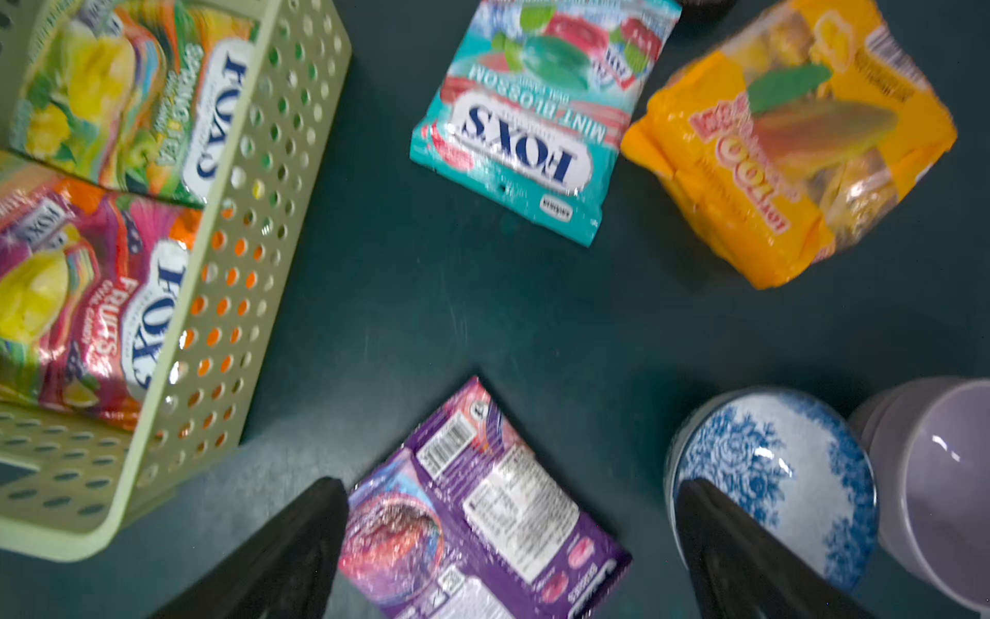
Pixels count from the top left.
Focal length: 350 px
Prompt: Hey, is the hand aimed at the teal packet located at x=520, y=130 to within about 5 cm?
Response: no

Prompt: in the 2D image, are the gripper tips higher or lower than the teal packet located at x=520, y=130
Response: lower

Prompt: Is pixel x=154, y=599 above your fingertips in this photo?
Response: no

